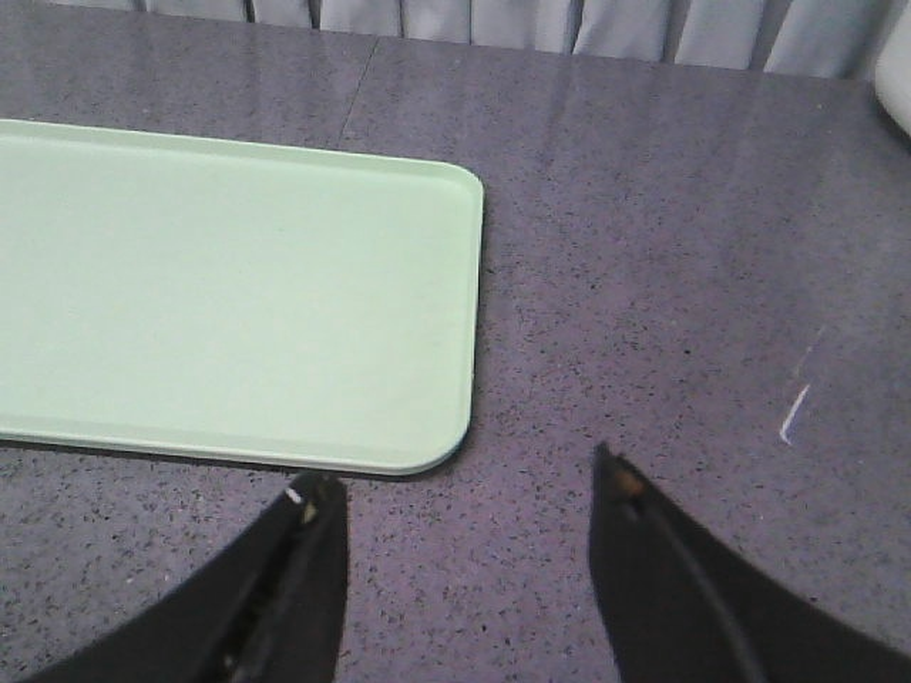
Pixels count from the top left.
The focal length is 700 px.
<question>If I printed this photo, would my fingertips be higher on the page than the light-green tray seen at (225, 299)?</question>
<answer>No.</answer>
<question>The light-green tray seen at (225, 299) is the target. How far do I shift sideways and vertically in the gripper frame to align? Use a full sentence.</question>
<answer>The in-plane displacement from the gripper axis to the light-green tray seen at (225, 299) amounts to 133 mm left and 55 mm down.</answer>
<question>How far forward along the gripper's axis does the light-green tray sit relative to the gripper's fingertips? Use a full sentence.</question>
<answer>The fingertips would come level with the light-green tray after a forward move of 279 mm.</answer>
